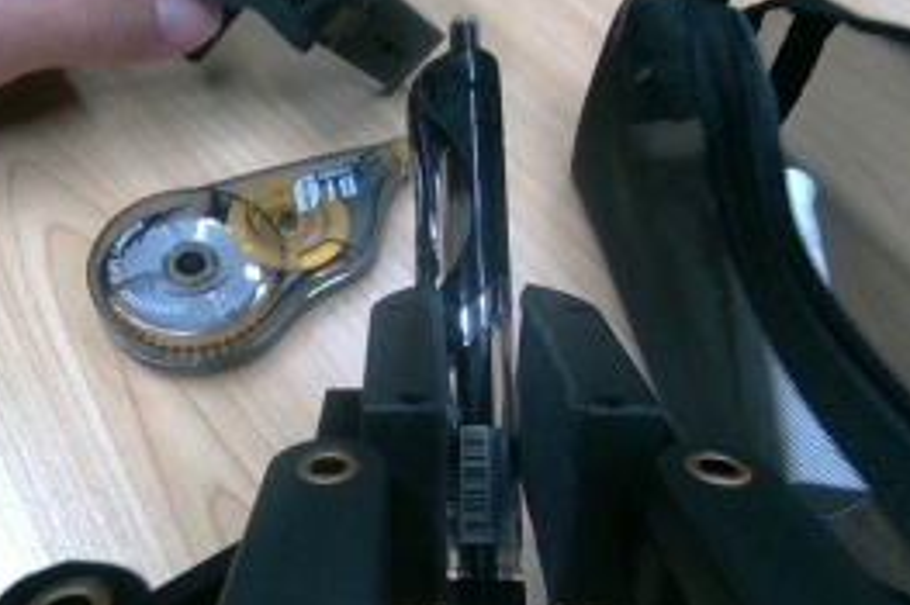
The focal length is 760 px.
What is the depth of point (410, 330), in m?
0.093
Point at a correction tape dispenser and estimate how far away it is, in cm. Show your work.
Position in the image: (237, 254)
Endpoints: (96, 303), (379, 237)
Span in pixels = √((379 - 96)² + (303 - 237)²) = 291 px
Actual span ≈ 7.1 cm
Distance from the camera = focal length · actual span / span in pixels = 760 · 7.1 / 291 = 18.5 cm
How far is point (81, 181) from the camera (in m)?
0.211
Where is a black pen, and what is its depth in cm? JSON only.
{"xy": [461, 198], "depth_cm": 11.7}
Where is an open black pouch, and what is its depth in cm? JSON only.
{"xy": [776, 250], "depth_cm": 11.5}
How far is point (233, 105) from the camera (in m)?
0.234
